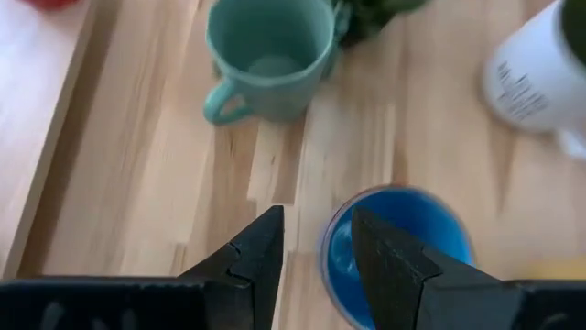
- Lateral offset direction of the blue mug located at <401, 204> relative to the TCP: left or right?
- Right.
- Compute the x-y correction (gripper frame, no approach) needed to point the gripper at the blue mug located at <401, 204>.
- Right 5.8 centimeters; down 3.2 centimeters.
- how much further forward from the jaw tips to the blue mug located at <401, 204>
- Around 7.4 centimeters.
